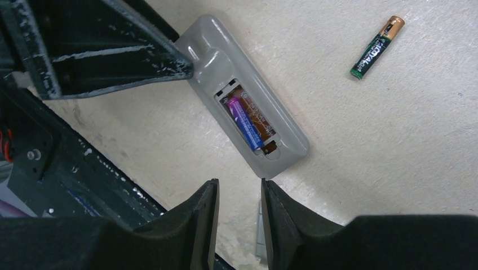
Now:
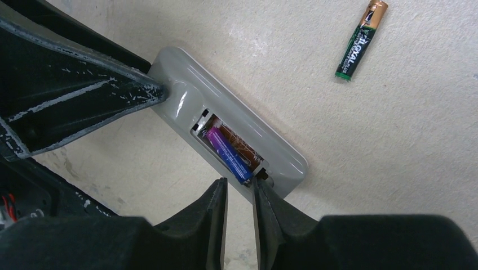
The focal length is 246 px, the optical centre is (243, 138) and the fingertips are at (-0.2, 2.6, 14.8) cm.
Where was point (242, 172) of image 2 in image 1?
[256, 140]
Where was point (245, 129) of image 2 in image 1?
[265, 103]
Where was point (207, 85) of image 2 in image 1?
[238, 57]
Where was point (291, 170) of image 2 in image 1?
[297, 146]
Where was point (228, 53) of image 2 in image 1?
[260, 36]
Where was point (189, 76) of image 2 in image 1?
[224, 45]
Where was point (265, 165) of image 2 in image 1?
[276, 138]
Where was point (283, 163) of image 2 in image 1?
[292, 138]
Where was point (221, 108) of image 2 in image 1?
[247, 80]
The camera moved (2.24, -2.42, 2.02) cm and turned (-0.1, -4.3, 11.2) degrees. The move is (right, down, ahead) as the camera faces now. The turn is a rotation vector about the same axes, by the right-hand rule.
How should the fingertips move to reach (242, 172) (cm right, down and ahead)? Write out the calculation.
In image 1: (256, 140)
Lens distortion: small
With the camera's turn undone = (256, 140) rotated by (0.1, 4.3, -11.2) degrees = (275, 135)
Parallax in y = 135 - 172 = -37 px
Pixels from centre = 135 - 138 = -3 px
Depth = (focal length · move down - pixels from centre · move ahead) / parallax = (246 · (-2.42) - (-3) · 2.02) / (-37) = (-595.32 - (-6.06)) / (-37) = -589.26 / (-37) = 15.9 cm
Right of the camera = (x - centre x) · depth / focal length = (242 - 243) · 15.9 / 246 = -0.1 cm
Down from the camera = (y - centre y) · depth / focal length = (172 - 138) · 15.9 / 246 = 2.2 cm
From the fingertips = (right, down, depth) - fingertips = (-0.1, 2.2, 15.9) - (-0.2, 2.6, 14.8) = (0.1, -0.4, 1.1) cm
Between the fingers? maybe
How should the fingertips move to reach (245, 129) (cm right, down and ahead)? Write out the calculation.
In image 1: (265, 103)
Lens distortion: small
With the camera's turn undone = (265, 103) rotated by (0.1, 4.3, -11.2) degrees = (276, 97)
Parallax in y = 97 - 129 = -32 px
Pixels from centre = 97 - 138 = -41 px
Depth = (focal length · move down - pixels from centre · move ahead) / parallax = (246 · (-2.42) - (-41) · 2.02) / (-32) = (-595.32 - (-82.82)) / (-32) = -512.5 / (-32) = 16.0 cm
Right of the camera = (x - centre x) · depth / focal length = (245 - 243) · 16.0 / 246 = 0.1 cm
Down from the camera = (y - centre y) · depth / focal length = (129 - 138) · 16.0 / 246 = -0.6 cm
From the fingertips = (right, down, depth) - fingertips = (0.1, -0.6, 16.0) - (-0.2, 2.6, 14.8) = (0.3, -3.2, 1.2) cm
Between the fingers? no
